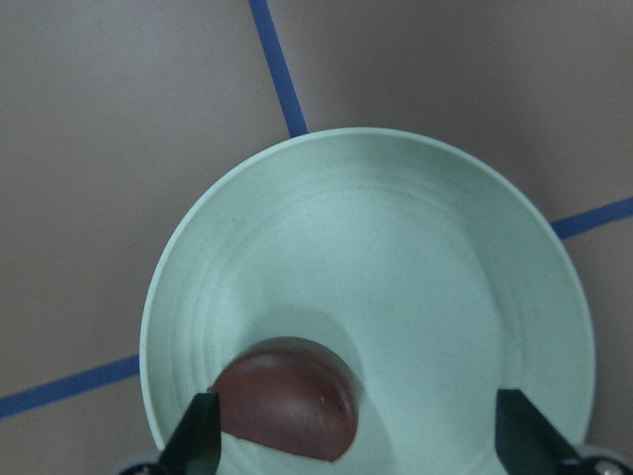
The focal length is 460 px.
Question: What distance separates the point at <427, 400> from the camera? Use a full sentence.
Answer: Along the camera's viewing axis, the point at <427, 400> is 0.217 metres out.

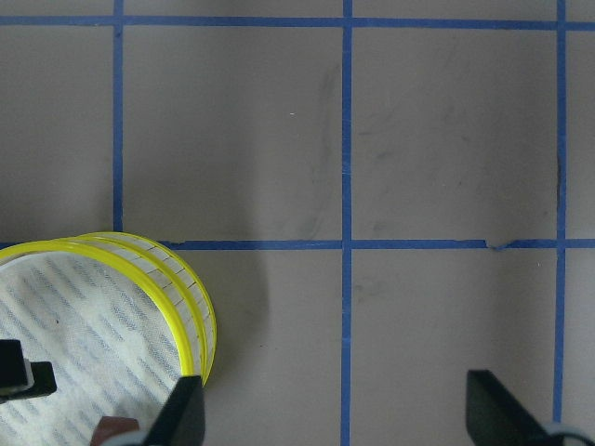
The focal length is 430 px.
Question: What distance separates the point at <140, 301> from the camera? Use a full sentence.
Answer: Along the camera's viewing axis, the point at <140, 301> is 0.372 metres out.

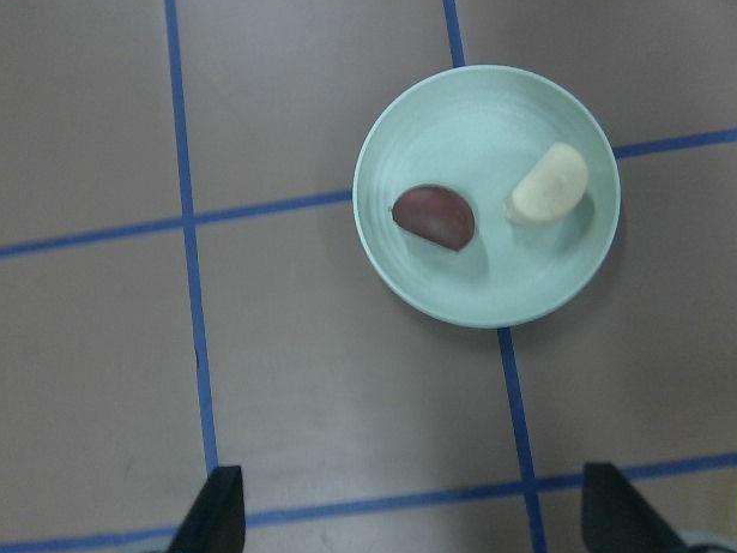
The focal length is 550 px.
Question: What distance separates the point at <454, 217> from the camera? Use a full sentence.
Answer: Along the camera's viewing axis, the point at <454, 217> is 0.401 metres out.

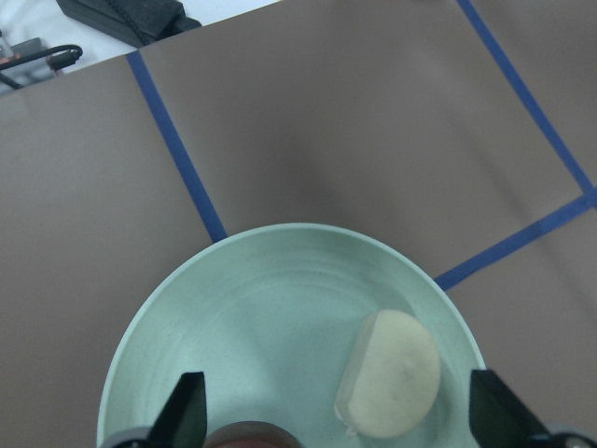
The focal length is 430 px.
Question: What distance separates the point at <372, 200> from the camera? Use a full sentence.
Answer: Along the camera's viewing axis, the point at <372, 200> is 0.285 metres out.

